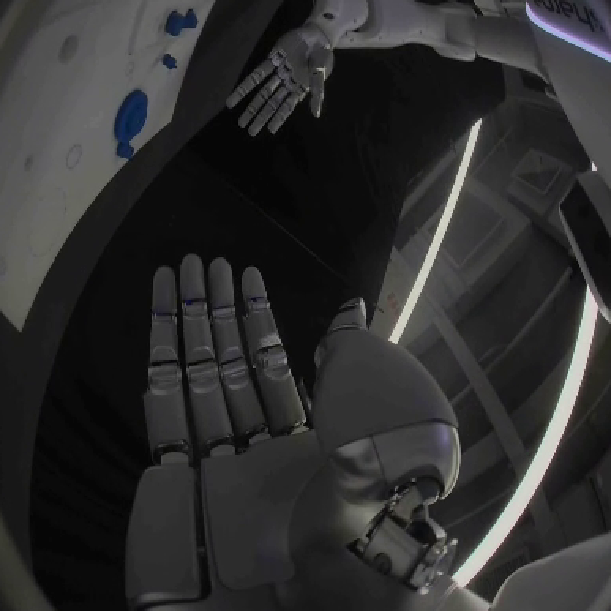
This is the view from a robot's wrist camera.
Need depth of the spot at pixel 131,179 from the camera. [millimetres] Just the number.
292
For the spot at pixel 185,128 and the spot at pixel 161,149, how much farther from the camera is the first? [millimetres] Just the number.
55
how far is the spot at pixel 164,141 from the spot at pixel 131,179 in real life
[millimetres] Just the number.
115
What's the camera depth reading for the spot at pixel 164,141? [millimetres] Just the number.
352
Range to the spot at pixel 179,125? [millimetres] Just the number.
372
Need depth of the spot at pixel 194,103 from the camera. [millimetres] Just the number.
376
